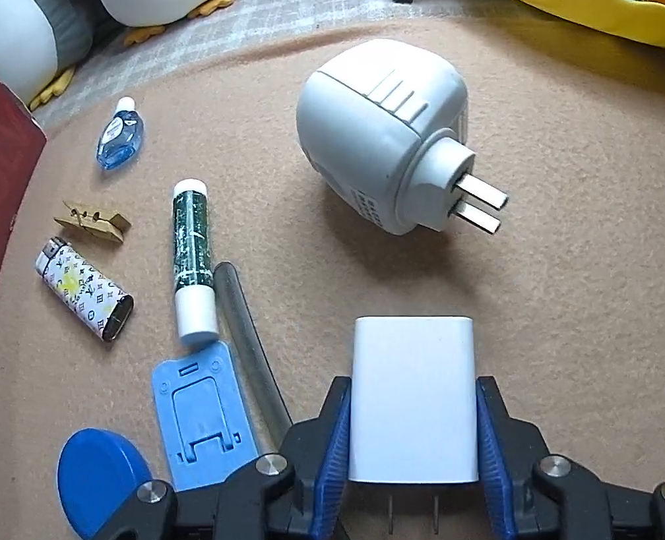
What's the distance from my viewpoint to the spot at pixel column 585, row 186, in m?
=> 0.142m or so.
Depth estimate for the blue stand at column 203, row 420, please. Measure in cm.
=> Roughly 13.2cm from the viewpoint.
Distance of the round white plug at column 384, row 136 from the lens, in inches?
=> The camera is 4.3in from the round white plug at column 384, row 136.
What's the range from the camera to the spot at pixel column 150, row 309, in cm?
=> I'd estimate 16.2cm.
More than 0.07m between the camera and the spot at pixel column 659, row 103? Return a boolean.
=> true
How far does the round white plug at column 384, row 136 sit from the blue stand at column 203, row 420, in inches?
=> ~4.3in
